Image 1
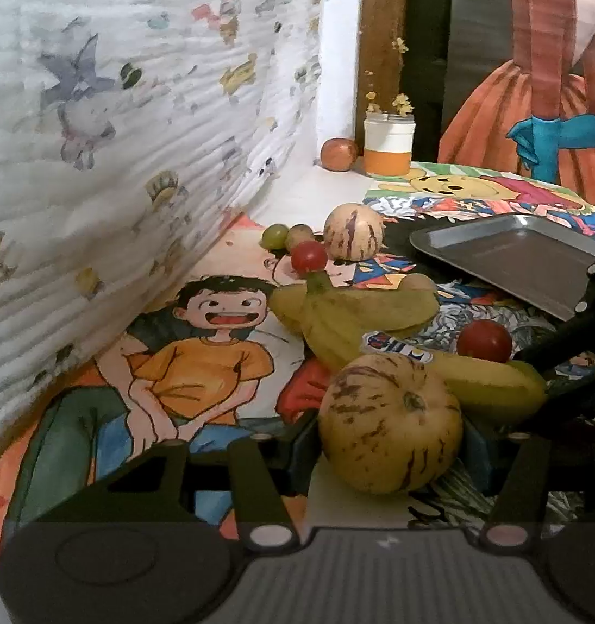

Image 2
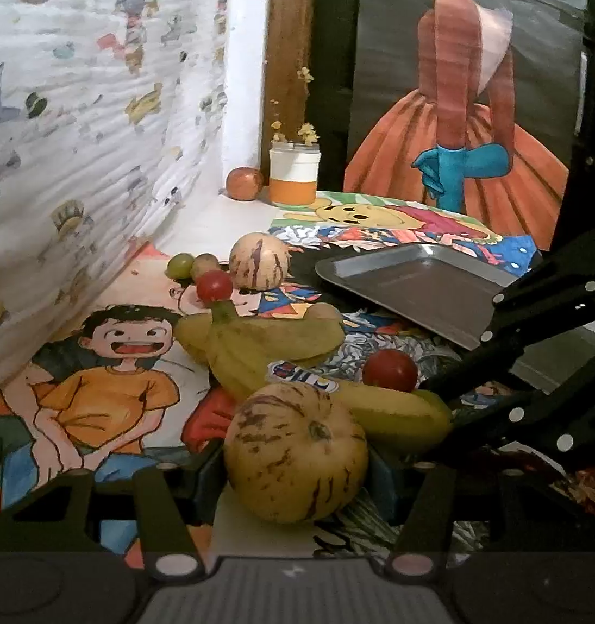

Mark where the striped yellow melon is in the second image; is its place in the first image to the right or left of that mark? right
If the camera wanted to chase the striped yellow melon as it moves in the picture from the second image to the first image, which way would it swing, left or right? right
